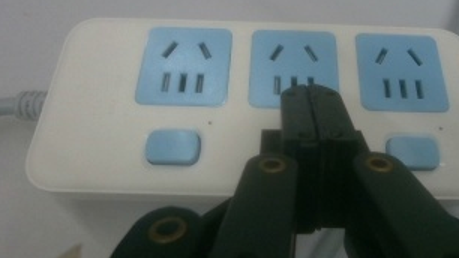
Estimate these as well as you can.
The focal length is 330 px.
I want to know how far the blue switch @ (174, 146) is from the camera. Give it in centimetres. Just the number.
11.1
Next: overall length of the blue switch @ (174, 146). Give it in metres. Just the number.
0.018
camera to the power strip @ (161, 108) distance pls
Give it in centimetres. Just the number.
11.8
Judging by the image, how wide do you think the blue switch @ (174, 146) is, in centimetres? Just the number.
1.2
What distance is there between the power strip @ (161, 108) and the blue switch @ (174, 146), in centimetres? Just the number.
1.6
